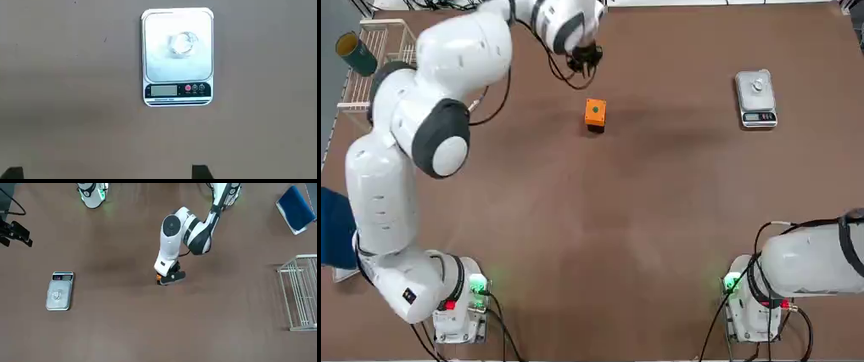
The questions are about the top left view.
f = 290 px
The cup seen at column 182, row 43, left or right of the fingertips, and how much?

Right: 12.0 cm.

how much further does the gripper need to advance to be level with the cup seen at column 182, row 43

42.8 cm.

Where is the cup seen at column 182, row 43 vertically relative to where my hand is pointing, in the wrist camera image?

Up: 5.3 cm.

